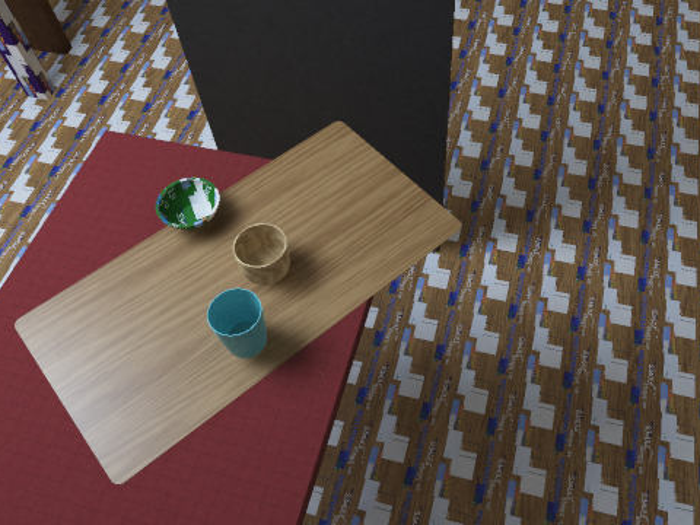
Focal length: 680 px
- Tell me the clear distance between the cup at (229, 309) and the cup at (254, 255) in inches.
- 2.0 in
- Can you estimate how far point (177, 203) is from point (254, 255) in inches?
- 6.5 in
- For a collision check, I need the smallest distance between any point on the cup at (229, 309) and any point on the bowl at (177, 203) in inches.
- 6.5 in
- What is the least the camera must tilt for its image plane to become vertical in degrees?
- 56 deg
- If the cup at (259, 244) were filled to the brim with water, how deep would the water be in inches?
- 2.0 in
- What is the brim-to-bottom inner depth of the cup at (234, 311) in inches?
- 3.0 in
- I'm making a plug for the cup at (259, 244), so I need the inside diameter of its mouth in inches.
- 2.9 in
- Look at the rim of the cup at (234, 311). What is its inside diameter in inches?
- 2.7 in
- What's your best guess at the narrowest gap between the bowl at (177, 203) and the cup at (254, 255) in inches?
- 2.8 in
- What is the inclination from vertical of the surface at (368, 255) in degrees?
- 90 deg
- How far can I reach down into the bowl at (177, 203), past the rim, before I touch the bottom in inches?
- 1.3 in
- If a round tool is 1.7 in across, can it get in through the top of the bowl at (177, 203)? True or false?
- true
